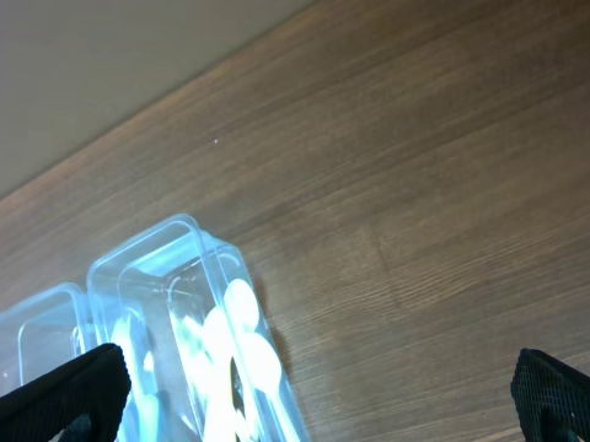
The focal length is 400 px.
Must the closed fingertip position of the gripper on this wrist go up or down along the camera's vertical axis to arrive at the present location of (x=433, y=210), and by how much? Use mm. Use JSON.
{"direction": "up", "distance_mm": 45}

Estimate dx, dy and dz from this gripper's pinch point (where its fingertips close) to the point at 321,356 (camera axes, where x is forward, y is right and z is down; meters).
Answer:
(0.304, 0.021, 0.101)

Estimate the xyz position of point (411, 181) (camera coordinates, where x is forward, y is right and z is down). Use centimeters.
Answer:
(40.5, 12.0, -4.1)

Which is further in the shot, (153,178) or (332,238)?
(153,178)

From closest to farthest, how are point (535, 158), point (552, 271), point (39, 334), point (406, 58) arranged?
point (552, 271) → point (535, 158) → point (406, 58) → point (39, 334)

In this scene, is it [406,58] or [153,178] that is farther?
[153,178]

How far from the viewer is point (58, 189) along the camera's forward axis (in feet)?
1.910

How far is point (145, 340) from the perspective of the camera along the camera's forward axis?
18.62 inches

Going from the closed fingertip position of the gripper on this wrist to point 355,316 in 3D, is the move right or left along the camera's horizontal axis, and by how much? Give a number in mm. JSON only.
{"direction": "right", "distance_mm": 55}

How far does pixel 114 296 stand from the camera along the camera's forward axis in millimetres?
458

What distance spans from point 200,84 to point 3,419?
52.2 centimetres

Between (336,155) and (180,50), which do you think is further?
(180,50)

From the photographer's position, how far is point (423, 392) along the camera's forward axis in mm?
358

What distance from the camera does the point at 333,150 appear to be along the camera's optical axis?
0.444 meters

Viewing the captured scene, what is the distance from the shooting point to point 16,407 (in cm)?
6.6

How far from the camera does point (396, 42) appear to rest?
1.463ft

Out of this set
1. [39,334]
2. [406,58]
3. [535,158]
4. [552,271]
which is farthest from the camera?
[39,334]

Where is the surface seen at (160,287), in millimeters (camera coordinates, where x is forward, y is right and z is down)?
(482, -158, 79)

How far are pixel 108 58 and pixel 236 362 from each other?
379mm

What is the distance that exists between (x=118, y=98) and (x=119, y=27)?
0.356ft

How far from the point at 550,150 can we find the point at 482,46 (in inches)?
5.32

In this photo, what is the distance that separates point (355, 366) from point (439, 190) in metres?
0.192

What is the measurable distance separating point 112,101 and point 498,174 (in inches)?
18.90

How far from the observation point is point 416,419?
1.165ft

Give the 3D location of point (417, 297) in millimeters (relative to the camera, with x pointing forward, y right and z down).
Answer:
(378, 118, 74)

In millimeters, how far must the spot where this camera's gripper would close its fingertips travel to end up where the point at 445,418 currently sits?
316

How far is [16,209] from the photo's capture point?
0.603 m
